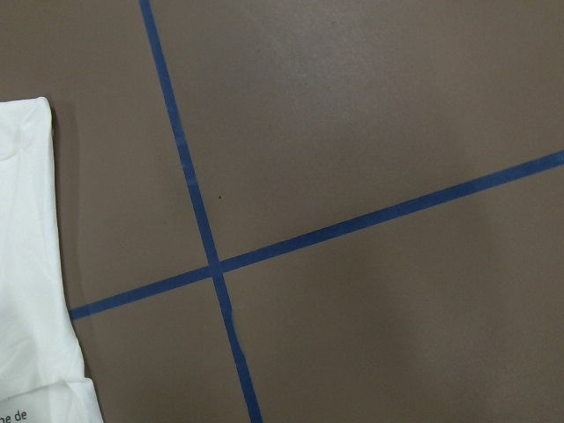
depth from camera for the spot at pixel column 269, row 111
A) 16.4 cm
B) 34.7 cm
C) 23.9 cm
B
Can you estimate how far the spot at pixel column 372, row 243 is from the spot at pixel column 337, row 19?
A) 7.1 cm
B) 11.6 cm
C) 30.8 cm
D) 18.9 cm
D
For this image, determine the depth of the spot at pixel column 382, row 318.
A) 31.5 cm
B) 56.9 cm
A
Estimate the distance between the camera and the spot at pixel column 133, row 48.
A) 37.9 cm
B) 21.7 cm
A
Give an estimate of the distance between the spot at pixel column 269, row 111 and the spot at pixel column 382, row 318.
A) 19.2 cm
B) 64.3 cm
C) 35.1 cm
A
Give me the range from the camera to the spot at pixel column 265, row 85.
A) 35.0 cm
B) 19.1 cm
A
